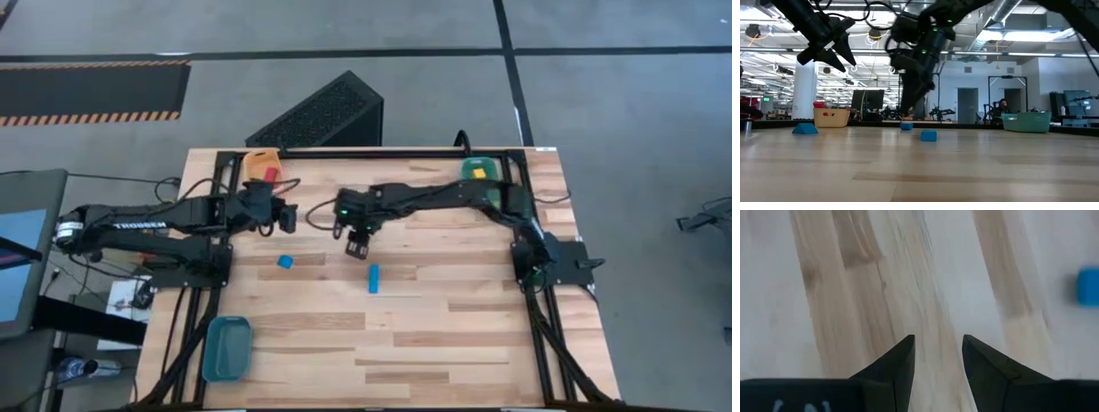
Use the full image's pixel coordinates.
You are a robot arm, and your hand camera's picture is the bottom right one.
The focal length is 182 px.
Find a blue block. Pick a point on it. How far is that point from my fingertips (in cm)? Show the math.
Where the fingertips would meet: pixel (939, 344), depth ≈ 10.9 cm
Blue block: pixel (1089, 287), depth ≈ 14.3 cm
Ahead = object depth − fingertip depth = 14.3 − 10.9 = 3.4 cm
Right of the fingertips ≈ 12.2 cm
Down from the fingertips ≈ -3.9 cm
Straight-line distance = √(ahead² + right² + down²) = √(3.4² + 12.2² + (-3.9)²) = 13.3 cm
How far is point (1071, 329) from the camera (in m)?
0.159
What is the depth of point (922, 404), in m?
0.167
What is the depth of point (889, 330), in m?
0.171
